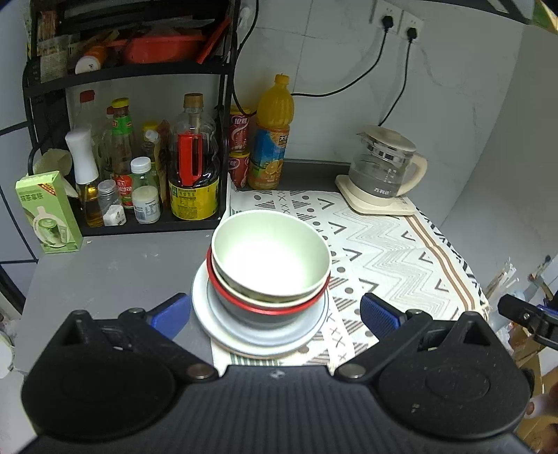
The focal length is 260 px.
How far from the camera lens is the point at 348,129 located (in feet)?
2.216

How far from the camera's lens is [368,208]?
62.3cm

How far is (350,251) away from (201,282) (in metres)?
0.310

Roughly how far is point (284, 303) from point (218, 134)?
0.328m

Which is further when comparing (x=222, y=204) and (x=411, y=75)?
(x=411, y=75)

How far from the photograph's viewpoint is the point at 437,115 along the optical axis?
0.700 metres

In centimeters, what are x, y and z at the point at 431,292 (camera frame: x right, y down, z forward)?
(33.4, 12.6, 48.2)

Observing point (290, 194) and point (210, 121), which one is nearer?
point (210, 121)

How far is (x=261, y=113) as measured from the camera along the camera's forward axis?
0.517 metres

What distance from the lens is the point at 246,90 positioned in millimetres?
533

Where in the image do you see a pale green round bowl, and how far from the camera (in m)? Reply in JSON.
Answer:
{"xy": [270, 256], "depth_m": 0.383}

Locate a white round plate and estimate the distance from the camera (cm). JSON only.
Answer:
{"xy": [258, 335], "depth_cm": 32.3}

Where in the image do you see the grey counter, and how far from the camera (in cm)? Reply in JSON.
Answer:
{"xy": [104, 272], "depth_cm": 39.2}

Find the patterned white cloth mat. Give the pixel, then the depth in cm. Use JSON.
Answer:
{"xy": [383, 251], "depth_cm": 54.8}

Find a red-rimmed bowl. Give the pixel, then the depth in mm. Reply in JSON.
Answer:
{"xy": [268, 304], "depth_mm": 280}

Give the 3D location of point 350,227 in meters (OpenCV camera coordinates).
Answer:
(0.172, -0.016, 0.592)

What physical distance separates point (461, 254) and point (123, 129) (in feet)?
4.619

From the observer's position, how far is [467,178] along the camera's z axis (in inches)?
38.68

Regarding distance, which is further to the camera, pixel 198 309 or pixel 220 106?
pixel 220 106

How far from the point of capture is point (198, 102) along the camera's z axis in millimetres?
379

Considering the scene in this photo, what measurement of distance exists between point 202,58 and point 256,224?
268mm

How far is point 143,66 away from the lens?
293 millimetres
